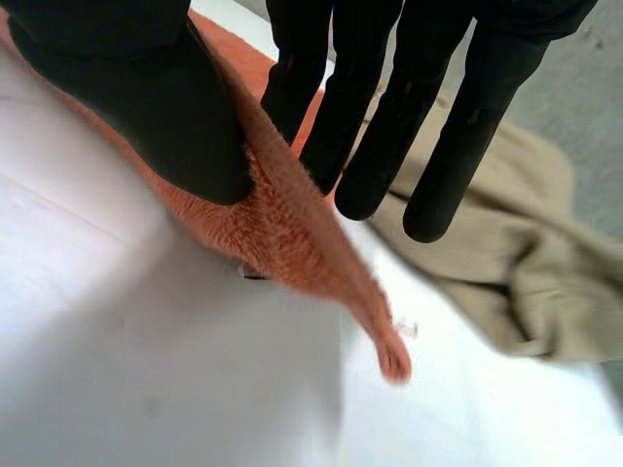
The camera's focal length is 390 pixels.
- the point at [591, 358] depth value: 0.24 metres
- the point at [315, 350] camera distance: 0.17 metres
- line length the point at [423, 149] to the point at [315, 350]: 0.16 metres
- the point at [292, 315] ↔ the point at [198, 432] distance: 0.07 metres
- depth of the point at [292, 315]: 0.17 metres
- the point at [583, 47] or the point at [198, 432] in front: the point at [198, 432]
